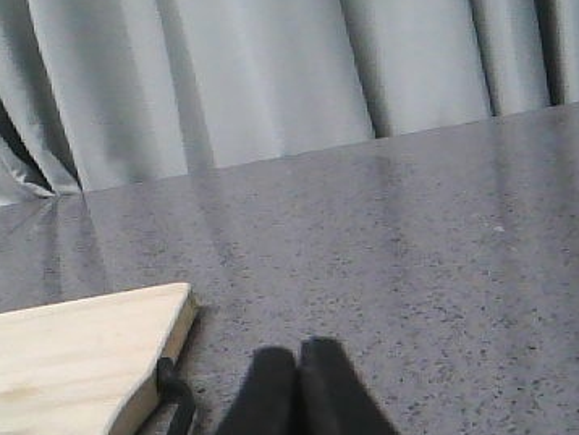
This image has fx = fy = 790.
The estimated depth of pixel <186, 361> from the camera is 402 mm.
The distance between the lens and pixel <266, 39> is 729 mm.
As the crow flies, pixel <151, 122> to pixel <114, 80> is 54 mm.
The z-distance from the camera to pixel <558, 88> is 733 mm.
Looking through the camera, pixel <469, 393> is about 320 mm away.
